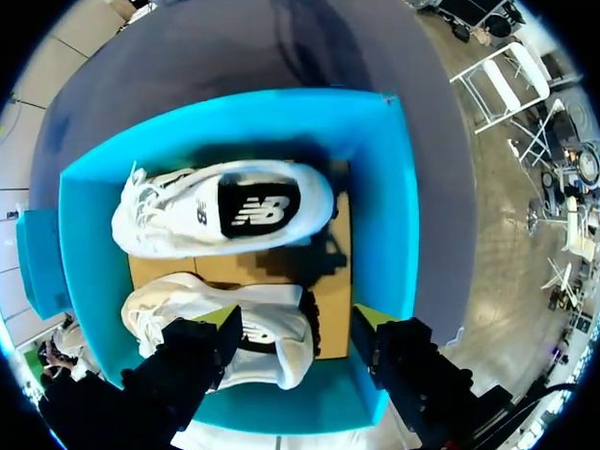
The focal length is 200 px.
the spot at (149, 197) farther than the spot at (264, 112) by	3.7 cm
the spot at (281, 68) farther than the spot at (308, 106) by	11.9 cm
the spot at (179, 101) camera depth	24.1 cm
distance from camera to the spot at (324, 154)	22.5 cm
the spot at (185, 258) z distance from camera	25.0 cm
